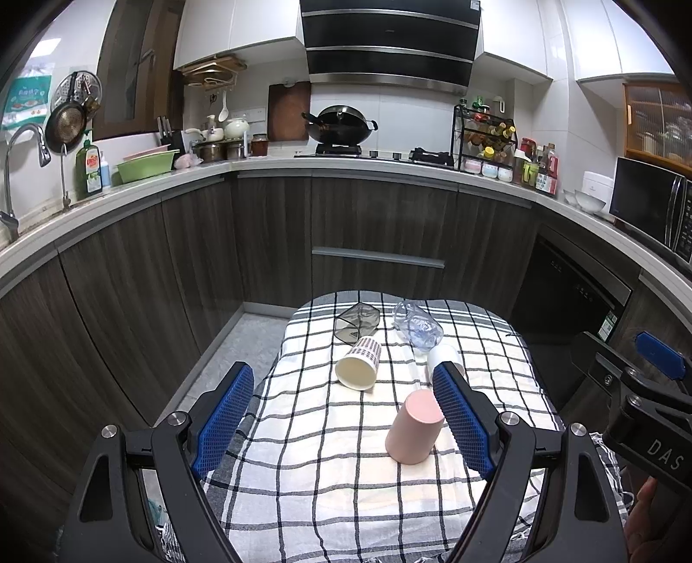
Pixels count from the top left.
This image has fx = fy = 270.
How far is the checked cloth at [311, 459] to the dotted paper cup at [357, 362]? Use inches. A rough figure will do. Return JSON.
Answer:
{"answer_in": 7}
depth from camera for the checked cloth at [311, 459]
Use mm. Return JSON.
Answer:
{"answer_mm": 331}
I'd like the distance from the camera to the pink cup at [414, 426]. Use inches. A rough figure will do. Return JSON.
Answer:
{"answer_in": 11}
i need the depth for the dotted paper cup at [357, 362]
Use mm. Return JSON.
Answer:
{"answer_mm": 433}
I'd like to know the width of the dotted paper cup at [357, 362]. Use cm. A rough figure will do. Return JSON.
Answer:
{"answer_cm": 7}
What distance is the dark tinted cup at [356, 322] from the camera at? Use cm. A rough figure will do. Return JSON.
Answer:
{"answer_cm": 59}
